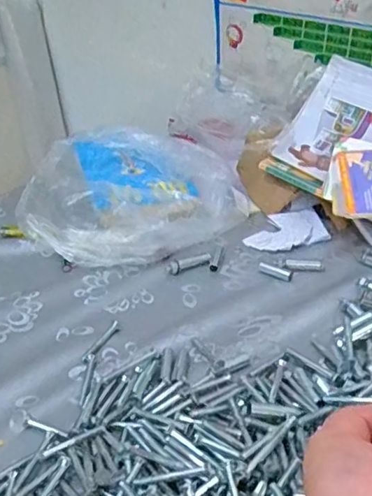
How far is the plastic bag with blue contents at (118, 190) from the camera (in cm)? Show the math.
Edges: (15, 217), (246, 198)
Actual size ≈ 30.5 cm
Apparent size = √((246 − 15)² + (217 − 198)²) = 232 px
Focal length ≈ 540 px
Depth = focal length × actual size ÷ apparent size = 540 × 30.5 ÷ 232 = 71.0 cm
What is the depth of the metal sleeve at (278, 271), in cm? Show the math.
Edges: (258, 266), (292, 277)
Actual size ≈ 4.0 cm
Apparent size = √((292 − 258)² + (277 − 266)²) = 36 px
Depth = focal length × actual size ÷ apparent size = 540 × 4.0 ÷ 36 = 60.0 cm
